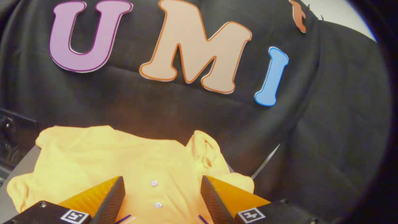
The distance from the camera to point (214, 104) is 571 mm.
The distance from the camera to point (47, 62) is 333 mm.
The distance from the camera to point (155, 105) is 513 mm.
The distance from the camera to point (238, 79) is 556 mm.
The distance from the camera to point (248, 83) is 578 mm.
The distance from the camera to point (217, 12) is 425 mm.
